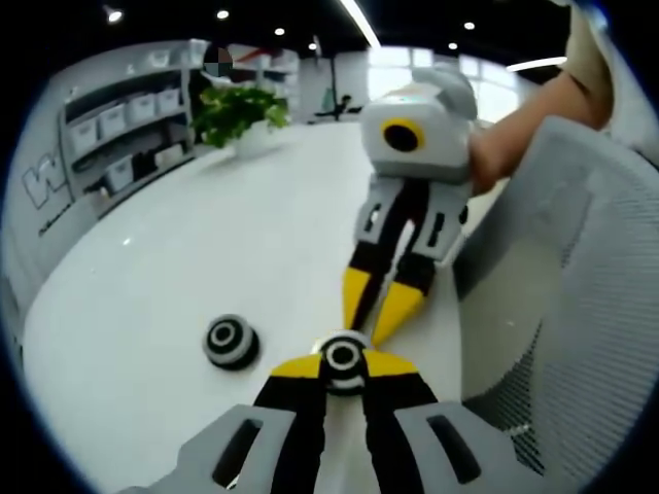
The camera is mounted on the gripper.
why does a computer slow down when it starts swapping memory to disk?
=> Disk access is much slower than RAM, so programs wait while data is moved back and forth.
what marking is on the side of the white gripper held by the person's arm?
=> A black circle with a yellow ring
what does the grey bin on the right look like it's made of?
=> Mesh, likely metal or plastic
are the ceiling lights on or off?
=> The ceiling lights are on.
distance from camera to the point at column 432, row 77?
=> About 10 centimeters
